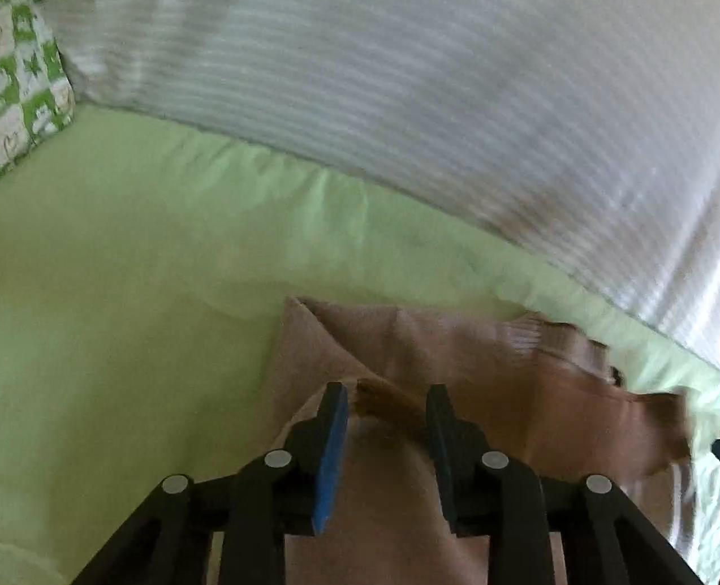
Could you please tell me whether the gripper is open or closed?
It is open.
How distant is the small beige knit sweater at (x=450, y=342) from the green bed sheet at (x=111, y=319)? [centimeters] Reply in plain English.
The distance separating the green bed sheet at (x=111, y=319) and the small beige knit sweater at (x=450, y=342) is roughly 18.2 centimeters.
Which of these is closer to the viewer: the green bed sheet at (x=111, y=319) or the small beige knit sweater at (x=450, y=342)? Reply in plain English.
Between the green bed sheet at (x=111, y=319) and the small beige knit sweater at (x=450, y=342), the lens is nearest to the green bed sheet.
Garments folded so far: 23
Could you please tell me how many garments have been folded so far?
23 garments
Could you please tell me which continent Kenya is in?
Africa
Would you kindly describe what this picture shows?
A black two-fingered gripper is held over a brownish knitted garment lying on a light green sheet, with a pale striped fabric surface behind it.
